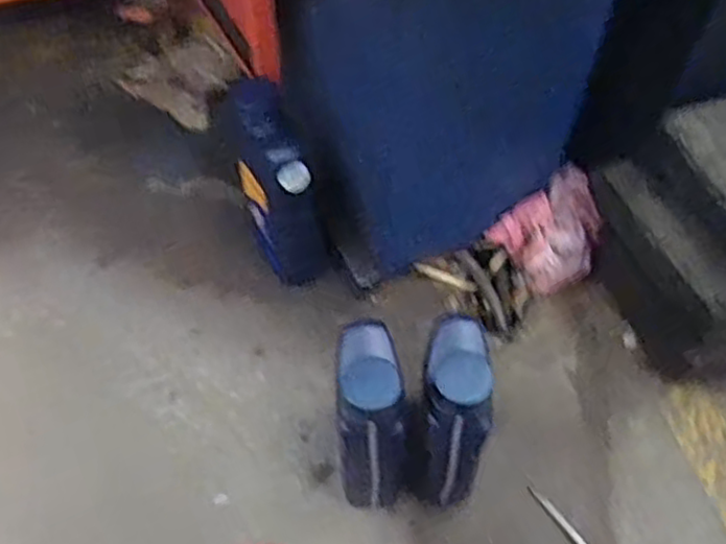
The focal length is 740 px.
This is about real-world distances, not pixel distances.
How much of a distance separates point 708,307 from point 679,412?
159 millimetres

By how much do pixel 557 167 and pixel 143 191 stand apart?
0.525 meters

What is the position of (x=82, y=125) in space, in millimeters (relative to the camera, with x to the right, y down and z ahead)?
(-382, -199, 1011)

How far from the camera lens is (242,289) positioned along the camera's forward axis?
862 millimetres

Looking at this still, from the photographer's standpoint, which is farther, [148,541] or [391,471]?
[148,541]

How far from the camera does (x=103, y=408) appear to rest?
0.805 meters

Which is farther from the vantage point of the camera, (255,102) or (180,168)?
(180,168)

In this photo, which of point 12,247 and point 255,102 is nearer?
point 255,102

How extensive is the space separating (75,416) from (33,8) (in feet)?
2.080

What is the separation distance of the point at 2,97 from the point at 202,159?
28.4 cm

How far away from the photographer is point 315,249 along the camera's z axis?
87.0 cm

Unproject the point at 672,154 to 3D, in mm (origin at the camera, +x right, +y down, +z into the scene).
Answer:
(299, -114, 716)

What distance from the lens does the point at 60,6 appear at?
109.2 centimetres

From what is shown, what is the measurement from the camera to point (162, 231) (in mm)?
944

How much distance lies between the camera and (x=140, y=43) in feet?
3.566

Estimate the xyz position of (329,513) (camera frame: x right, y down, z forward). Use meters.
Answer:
(-0.033, 0.238, 0.731)

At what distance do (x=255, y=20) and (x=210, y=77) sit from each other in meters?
0.328

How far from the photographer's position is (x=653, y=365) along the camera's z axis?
83.3cm

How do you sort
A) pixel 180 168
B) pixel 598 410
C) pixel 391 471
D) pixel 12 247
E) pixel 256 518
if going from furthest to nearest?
pixel 180 168, pixel 12 247, pixel 598 410, pixel 256 518, pixel 391 471

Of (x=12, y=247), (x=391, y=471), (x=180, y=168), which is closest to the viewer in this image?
(x=391, y=471)

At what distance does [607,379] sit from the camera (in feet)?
2.718

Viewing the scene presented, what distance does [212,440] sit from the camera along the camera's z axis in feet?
2.555

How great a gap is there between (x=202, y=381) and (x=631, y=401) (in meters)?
0.469
